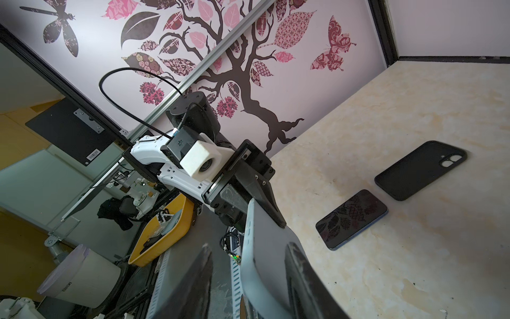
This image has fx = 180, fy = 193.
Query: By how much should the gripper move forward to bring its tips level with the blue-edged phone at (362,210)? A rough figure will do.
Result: Roughly 23 centimeters
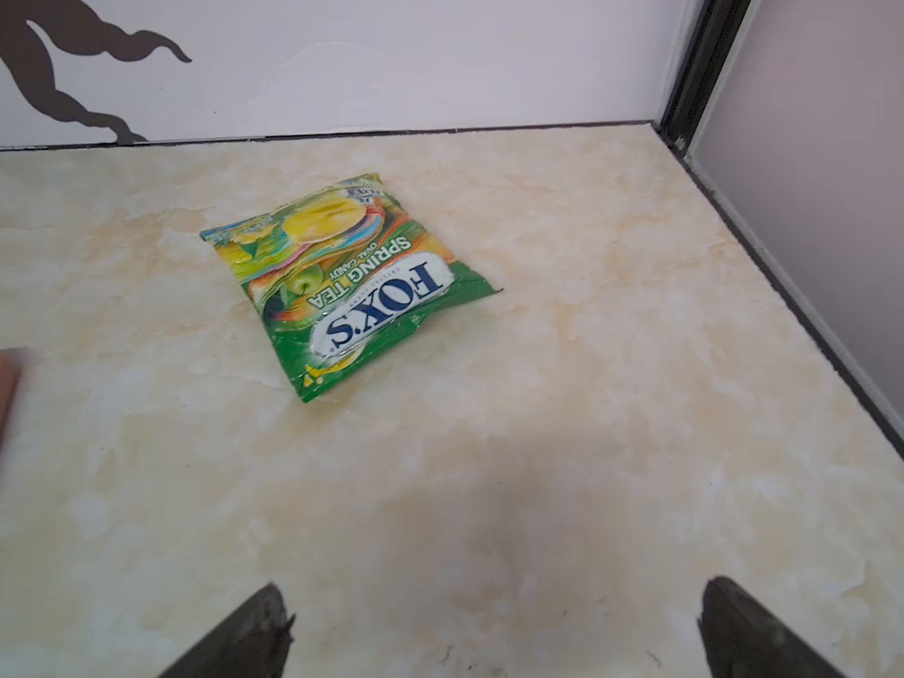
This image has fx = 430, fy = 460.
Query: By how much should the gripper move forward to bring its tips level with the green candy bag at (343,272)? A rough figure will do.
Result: Roughly 20 centimeters
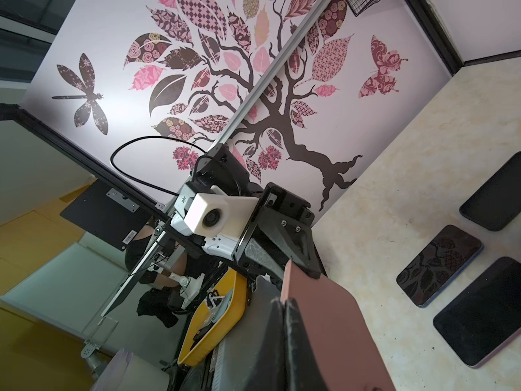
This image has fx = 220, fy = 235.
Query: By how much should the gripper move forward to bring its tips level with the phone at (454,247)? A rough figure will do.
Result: Roughly 23 centimeters
